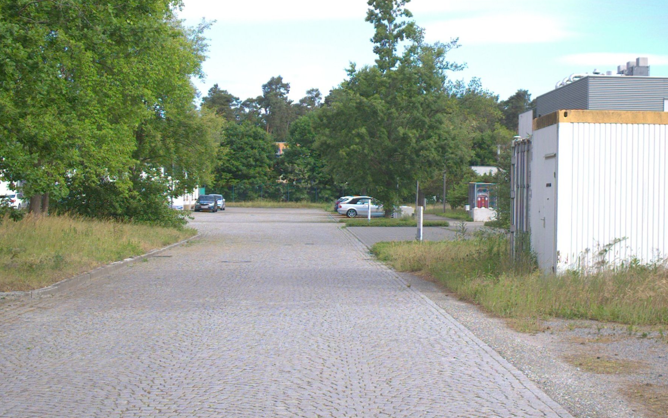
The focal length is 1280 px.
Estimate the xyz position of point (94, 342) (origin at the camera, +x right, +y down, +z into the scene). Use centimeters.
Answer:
(-253, 140, 1352)

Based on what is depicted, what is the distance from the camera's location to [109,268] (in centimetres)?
2527

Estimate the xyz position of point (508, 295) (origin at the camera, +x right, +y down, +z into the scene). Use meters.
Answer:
(2.39, 1.17, 17.47)

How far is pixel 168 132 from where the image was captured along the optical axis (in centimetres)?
4449

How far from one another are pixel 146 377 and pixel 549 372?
3514 mm

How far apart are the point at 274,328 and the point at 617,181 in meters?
6.85

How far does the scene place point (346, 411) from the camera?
9.08 meters

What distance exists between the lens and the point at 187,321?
15.8m

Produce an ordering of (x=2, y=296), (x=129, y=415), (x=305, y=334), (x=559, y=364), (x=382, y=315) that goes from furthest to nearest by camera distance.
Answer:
(x=2, y=296), (x=382, y=315), (x=305, y=334), (x=559, y=364), (x=129, y=415)

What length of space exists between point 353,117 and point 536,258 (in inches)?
2094

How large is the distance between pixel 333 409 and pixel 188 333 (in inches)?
214

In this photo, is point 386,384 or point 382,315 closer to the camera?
point 386,384

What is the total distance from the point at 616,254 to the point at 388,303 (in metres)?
3.63

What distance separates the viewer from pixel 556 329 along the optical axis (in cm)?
1494

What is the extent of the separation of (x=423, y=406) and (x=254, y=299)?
980 cm

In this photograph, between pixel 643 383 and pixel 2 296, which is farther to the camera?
pixel 2 296

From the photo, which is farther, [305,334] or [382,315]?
[382,315]

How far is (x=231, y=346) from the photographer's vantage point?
13060 millimetres

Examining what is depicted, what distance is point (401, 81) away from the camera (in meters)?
73.4

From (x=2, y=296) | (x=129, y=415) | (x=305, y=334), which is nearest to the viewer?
(x=129, y=415)

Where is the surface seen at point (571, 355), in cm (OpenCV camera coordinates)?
(233, 142, 1253)

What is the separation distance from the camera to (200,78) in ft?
132

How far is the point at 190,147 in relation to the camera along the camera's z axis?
47.5 meters
